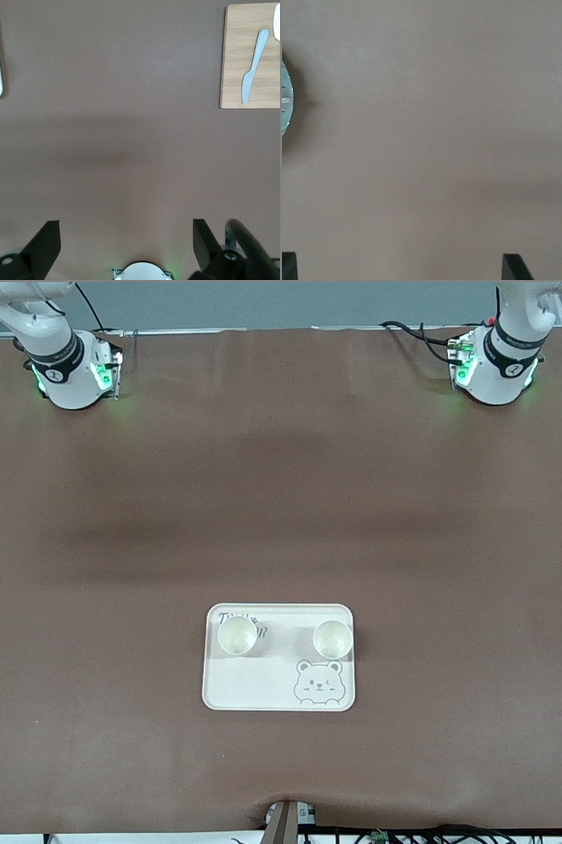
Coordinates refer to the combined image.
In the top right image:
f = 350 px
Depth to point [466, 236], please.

692 mm

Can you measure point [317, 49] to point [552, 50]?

434 mm

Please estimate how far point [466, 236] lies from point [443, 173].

136 mm

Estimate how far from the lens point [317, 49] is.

647 mm

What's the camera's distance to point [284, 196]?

690 mm

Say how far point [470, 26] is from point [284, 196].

487 mm

